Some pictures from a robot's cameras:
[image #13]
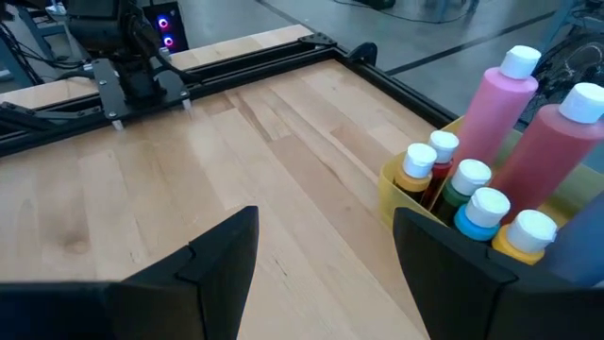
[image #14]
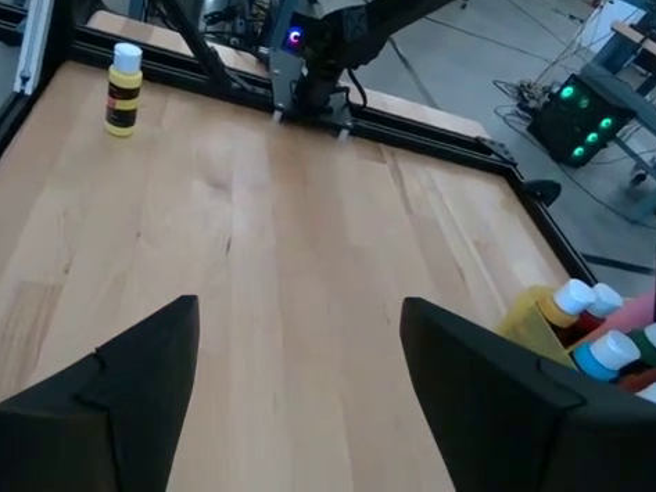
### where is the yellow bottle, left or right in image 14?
left

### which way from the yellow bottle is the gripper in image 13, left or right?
left

